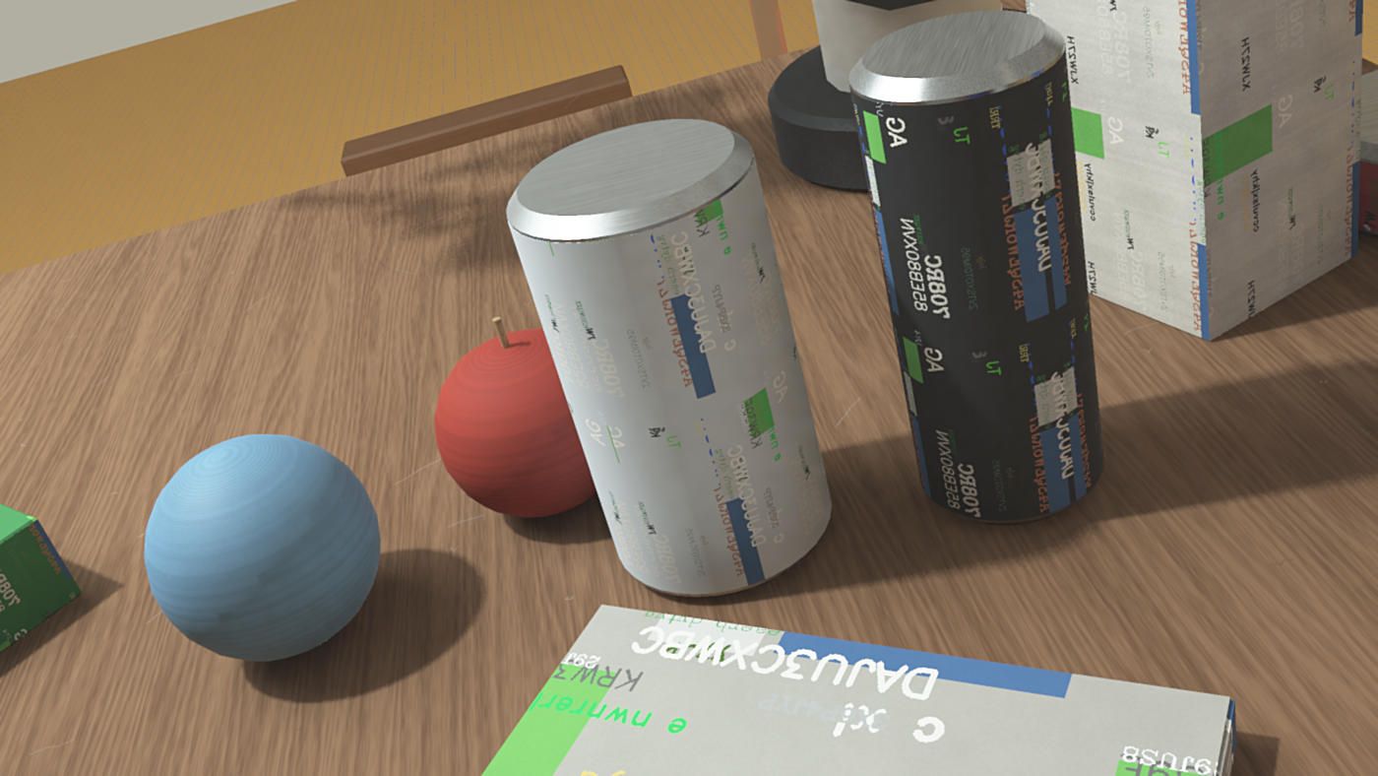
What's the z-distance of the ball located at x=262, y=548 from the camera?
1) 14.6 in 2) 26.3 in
1)
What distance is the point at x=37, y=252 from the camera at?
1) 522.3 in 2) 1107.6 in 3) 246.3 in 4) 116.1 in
4)
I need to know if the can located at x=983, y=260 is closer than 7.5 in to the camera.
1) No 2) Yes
1)
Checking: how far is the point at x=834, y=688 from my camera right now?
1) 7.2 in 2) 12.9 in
2)
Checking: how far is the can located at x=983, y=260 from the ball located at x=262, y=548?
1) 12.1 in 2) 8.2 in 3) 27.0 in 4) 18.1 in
2)
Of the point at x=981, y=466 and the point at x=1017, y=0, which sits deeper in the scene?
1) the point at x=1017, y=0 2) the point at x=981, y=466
1)
